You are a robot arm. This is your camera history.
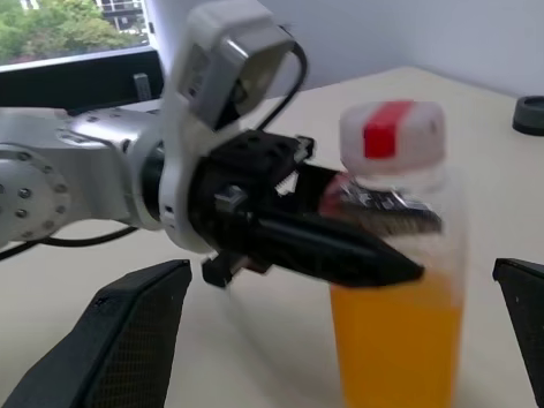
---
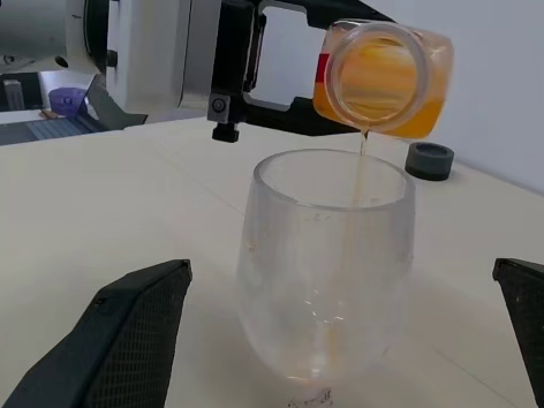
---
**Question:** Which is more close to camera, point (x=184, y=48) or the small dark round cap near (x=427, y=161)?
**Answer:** point (x=184, y=48)

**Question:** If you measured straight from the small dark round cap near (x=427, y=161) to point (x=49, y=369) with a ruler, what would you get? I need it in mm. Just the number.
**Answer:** 606

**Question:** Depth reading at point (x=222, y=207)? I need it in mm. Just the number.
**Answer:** 518

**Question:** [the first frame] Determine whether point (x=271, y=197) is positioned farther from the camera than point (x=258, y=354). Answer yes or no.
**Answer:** no

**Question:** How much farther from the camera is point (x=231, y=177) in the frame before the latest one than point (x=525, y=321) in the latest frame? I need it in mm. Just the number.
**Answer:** 123

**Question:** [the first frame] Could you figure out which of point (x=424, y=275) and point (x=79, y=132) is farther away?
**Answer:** point (x=79, y=132)

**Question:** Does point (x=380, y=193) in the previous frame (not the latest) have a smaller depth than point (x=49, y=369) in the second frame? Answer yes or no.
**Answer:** no

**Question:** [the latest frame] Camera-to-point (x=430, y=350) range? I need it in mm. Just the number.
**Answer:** 323

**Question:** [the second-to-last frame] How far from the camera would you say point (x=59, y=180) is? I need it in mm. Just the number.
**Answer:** 242

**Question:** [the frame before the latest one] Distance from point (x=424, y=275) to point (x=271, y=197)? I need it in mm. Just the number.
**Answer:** 76

